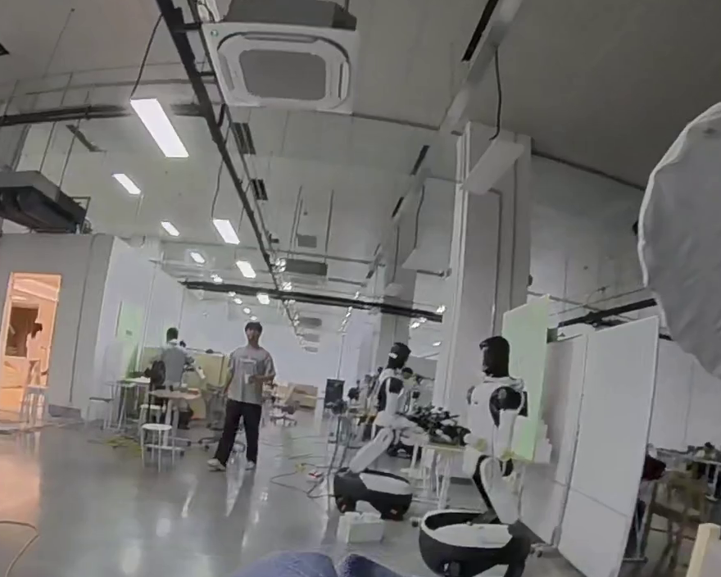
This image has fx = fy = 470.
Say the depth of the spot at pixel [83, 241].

657.4 cm.

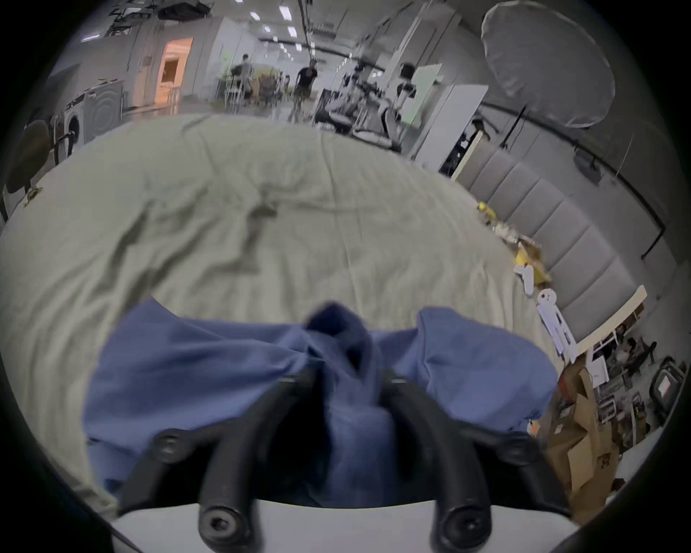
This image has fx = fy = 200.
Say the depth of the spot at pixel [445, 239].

39.5 cm.

